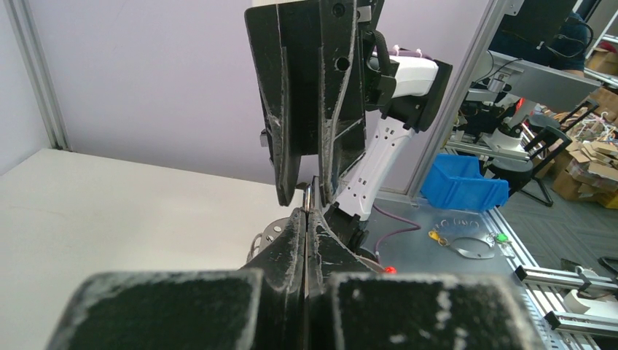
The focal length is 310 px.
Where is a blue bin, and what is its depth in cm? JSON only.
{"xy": [455, 189], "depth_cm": 88.4}
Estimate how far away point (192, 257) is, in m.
0.633
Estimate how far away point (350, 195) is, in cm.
58.7
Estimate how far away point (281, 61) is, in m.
0.184
